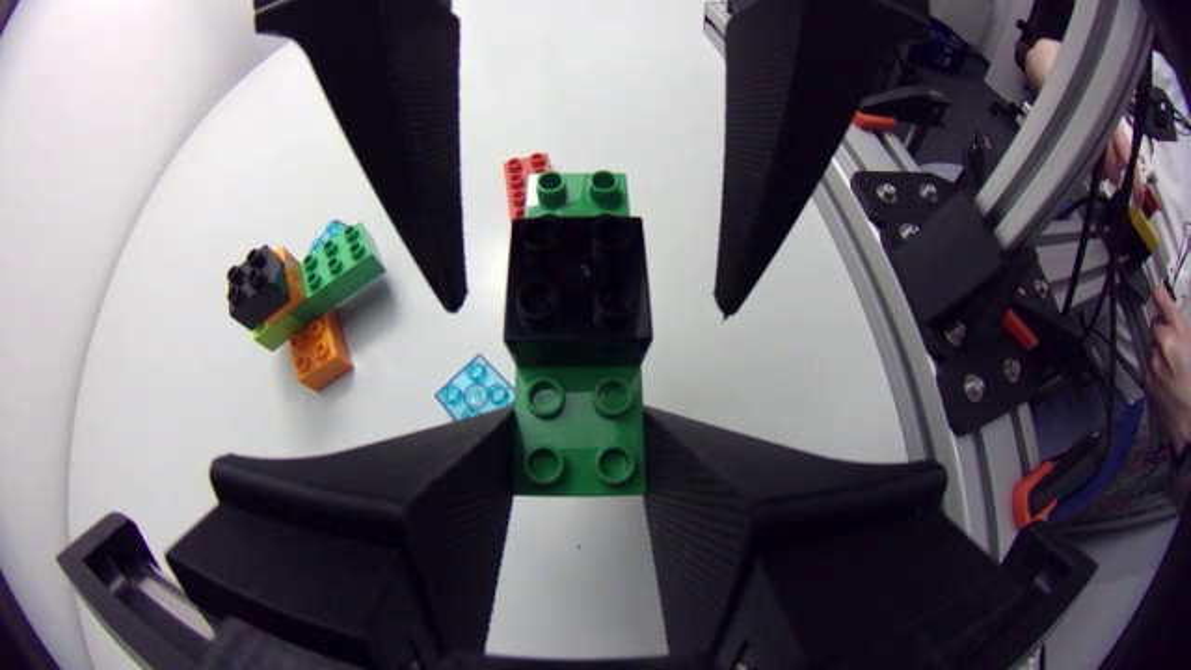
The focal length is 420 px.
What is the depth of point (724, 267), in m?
0.096
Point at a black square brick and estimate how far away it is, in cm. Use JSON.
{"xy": [579, 287], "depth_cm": 9.8}
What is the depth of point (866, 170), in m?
0.208
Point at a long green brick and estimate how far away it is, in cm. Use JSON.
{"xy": [581, 443], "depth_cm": 10.1}
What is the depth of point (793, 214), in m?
0.077
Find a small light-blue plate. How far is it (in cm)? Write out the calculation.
Position in the image: (475, 389)
Edge pixels: (451, 415), (500, 374)
Apparent span = sqrt((500 - 451)^2 + (415 - 374)^2) = 64 px
Real span ≈ 3.0 cm
Distance = focal length * real span / apparent span = 420 * 3.0 / 64 = 19.7 cm
